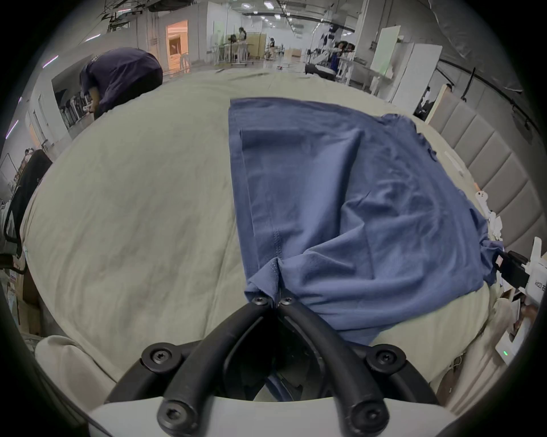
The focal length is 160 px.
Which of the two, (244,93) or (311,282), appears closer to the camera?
(311,282)

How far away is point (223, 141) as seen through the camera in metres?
0.201

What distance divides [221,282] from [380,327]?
151 millimetres

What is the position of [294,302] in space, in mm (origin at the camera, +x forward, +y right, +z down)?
(84, 12, 48)

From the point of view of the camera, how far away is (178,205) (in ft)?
0.467

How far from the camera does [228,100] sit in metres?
0.294

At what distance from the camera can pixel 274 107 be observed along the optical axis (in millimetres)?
267

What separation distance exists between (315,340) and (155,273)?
5.08 inches

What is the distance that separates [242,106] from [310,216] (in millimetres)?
261

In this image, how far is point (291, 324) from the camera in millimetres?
70

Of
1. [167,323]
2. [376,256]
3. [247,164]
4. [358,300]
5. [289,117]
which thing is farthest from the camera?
[289,117]

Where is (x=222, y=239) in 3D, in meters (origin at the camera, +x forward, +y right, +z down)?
(0.136, -0.044, 0.018)

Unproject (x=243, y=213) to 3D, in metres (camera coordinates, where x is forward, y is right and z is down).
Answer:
(0.149, -0.028, -0.005)

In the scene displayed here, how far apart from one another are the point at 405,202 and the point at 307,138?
171 mm

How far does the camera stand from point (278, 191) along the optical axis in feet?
0.551

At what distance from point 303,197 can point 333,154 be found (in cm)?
8.9

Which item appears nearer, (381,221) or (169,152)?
(381,221)

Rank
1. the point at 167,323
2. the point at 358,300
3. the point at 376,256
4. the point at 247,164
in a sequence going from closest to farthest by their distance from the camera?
the point at 167,323, the point at 358,300, the point at 376,256, the point at 247,164

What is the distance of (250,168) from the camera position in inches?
6.98

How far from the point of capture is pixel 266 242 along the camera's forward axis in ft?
0.446

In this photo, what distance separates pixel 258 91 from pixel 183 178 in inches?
13.89

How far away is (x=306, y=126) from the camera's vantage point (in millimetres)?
233

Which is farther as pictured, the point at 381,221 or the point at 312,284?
the point at 381,221
